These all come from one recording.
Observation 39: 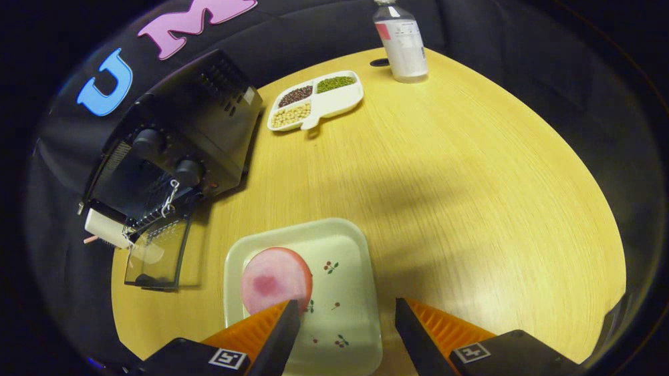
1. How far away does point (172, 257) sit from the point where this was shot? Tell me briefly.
About 26.7 cm from the camera.
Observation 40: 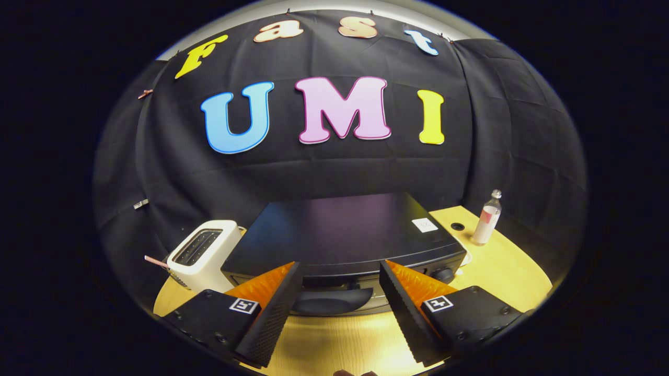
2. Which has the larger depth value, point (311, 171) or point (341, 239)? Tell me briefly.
That's point (311, 171).
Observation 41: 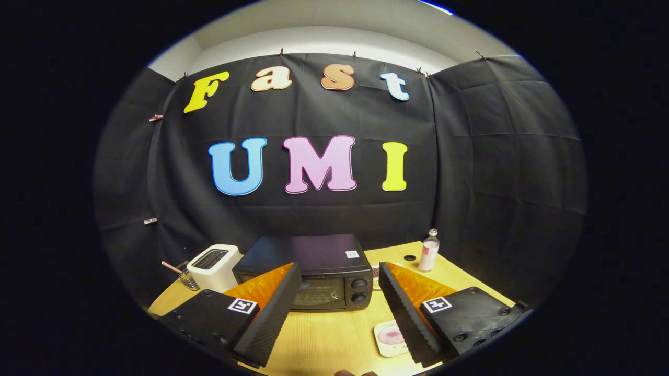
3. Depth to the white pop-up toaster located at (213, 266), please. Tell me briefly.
Close to 33.8 cm.
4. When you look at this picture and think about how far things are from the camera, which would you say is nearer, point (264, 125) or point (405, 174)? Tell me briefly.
That's point (264, 125).
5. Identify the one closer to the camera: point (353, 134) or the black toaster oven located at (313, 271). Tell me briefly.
The black toaster oven located at (313, 271), by the look of it.
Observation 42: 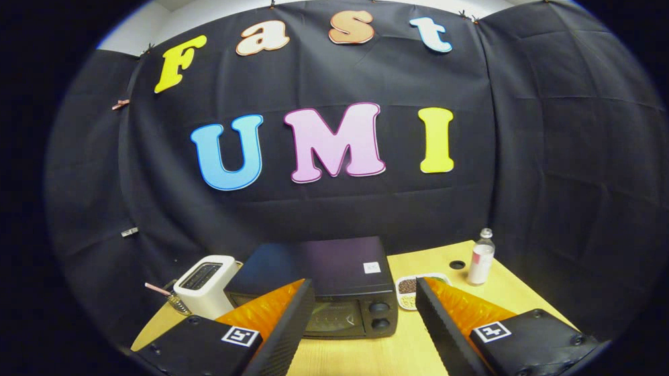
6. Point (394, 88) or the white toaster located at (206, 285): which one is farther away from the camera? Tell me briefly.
Probably point (394, 88).
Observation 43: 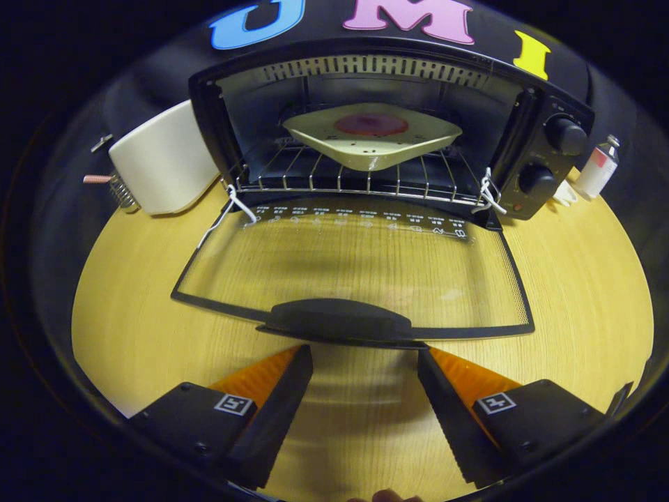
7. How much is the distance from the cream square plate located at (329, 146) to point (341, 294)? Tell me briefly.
~13.3 cm
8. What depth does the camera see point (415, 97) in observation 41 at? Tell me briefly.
It's about 94.9 cm away.
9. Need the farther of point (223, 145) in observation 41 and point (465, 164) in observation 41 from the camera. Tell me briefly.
point (465, 164) in observation 41
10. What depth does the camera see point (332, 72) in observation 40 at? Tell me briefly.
I'd estimate 50.8 cm.
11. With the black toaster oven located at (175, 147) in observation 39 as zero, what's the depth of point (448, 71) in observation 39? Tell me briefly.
Around 12.2 cm, I think.
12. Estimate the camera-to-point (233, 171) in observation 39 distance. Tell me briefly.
26.0 cm from the camera.
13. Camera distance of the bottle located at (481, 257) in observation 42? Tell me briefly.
Maybe 44.8 cm.
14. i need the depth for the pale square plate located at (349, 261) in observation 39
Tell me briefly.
Approximately 17.4 cm.
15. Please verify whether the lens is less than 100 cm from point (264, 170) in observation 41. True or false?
True
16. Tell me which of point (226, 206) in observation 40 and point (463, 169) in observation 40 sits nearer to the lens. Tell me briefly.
Point (226, 206) in observation 40 is nearer.
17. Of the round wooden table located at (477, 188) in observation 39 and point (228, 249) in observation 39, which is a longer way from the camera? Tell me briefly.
I think point (228, 249) in observation 39.
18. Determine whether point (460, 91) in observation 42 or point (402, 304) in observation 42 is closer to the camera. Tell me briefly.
Point (402, 304) in observation 42 is closer.
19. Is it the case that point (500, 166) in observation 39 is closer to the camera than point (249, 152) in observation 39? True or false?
True
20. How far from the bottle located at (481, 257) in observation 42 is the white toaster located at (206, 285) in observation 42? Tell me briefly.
Straight line: 68.6 cm.
